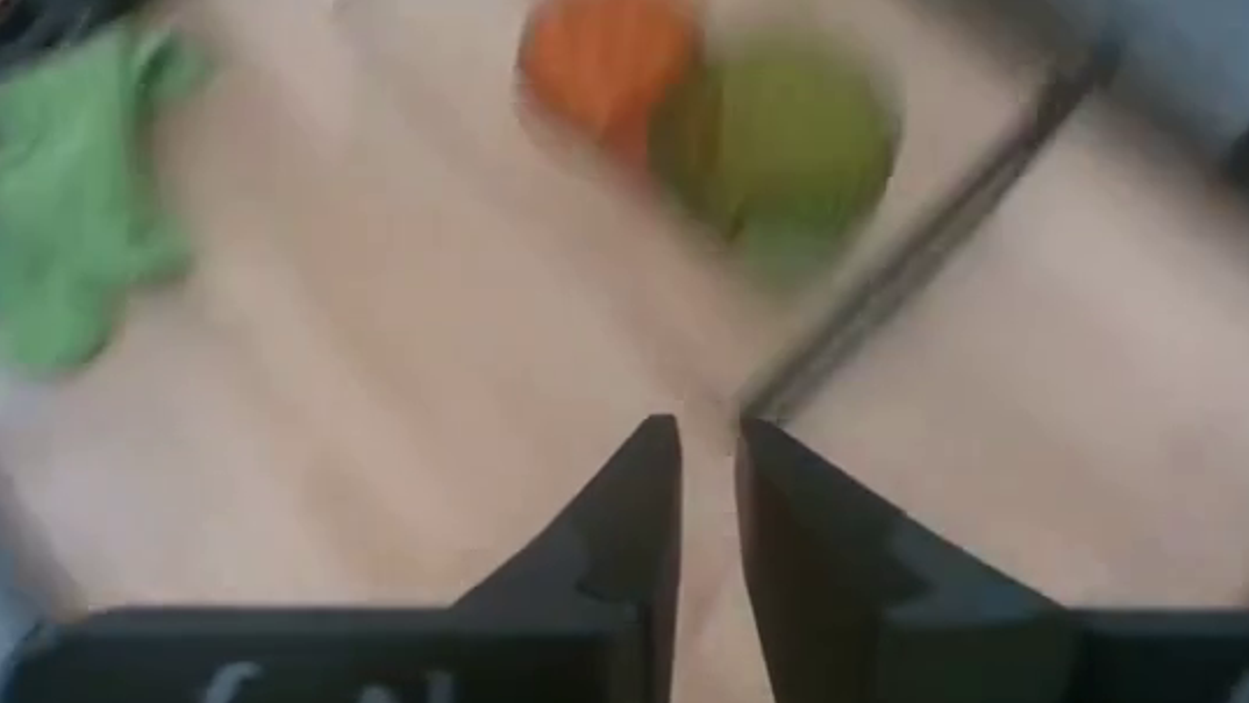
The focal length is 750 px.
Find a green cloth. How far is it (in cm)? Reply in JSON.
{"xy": [80, 238], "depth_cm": 54.8}
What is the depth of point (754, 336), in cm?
42.0
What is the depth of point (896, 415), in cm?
43.8
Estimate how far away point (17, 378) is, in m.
0.57
